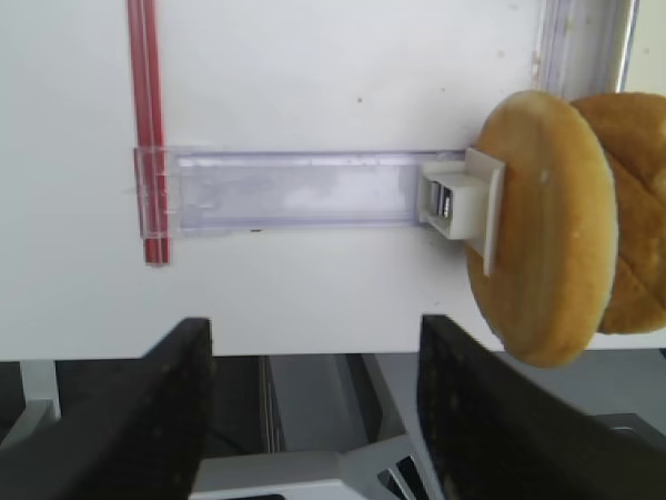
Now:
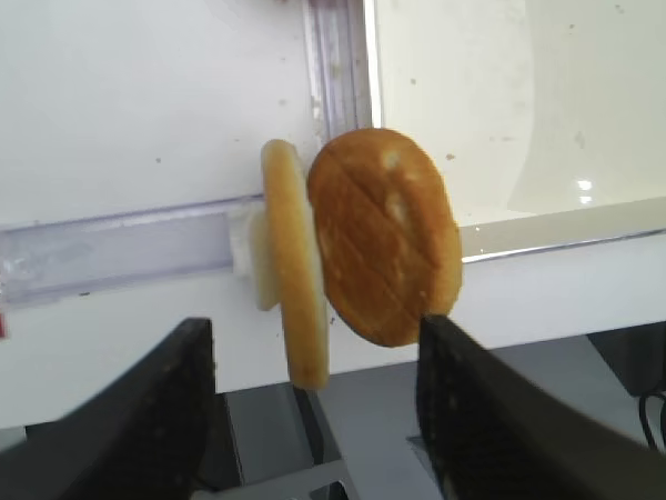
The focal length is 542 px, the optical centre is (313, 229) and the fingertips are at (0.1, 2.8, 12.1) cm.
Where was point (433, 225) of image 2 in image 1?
out of view
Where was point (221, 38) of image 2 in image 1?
out of view
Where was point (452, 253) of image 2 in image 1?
out of view
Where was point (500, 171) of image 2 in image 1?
out of view
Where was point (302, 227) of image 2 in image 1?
[605, 189]
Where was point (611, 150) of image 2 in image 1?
out of view
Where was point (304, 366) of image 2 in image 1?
[567, 341]
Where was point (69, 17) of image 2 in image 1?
out of view
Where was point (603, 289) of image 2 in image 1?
out of view
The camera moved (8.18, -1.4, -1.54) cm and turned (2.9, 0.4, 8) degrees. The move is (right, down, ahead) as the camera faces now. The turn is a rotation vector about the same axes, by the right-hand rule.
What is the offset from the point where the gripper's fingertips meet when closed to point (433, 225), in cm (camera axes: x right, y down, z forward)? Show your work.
Same point in image 1: out of view, so can't triangulate
Depth by eye ≈ 18.4 cm
Right of the camera = (x - centre x) × depth / focal length = (433 - 313) × 18.4 / 542 = 4.1 cm
Down from the camera = (y - centre y) × depth / focal length = (225 - 229) × 18.4 / 542 = -0.1 cm
From the fingertips = (right, down, depth) - fingertips = (4.1, -0.1, 18.4) - (0.1, 2.8, 12.1) = (4.0, -2.9, 6.3) cm
Would the fingertips close on that exact spot? no
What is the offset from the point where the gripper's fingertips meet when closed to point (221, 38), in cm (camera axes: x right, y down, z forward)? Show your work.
Same point in image 1: out of view, so can't triangulate
Depth by eye ≈ 23.9 cm
Right of the camera = (x - centre x) × depth / focal length = (221 - 313) × 23.9 / 542 = -4.1 cm
Down from the camera = (y - centre y) × depth / focal length = (38 - 229) × 23.9 / 542 = -8.4 cm
From the fingertips = (right, down, depth) - fingertips = (-4.1, -8.4, 23.9) - (0.1, 2.8, 12.1) = (-4.2, -11.2, 11.8) cm
Would the fingertips close on that exact spot? no
